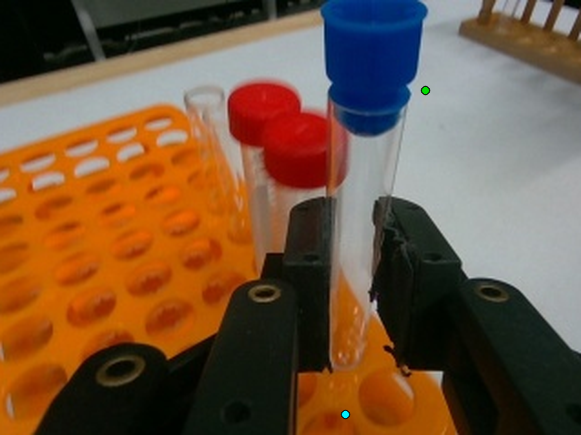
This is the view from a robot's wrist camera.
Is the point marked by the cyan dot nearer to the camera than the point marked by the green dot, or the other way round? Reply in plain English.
From the camera's viewpoint, the closer of the point marked by the green dot and the point marked by the cyan dot is the point marked by the cyan dot.

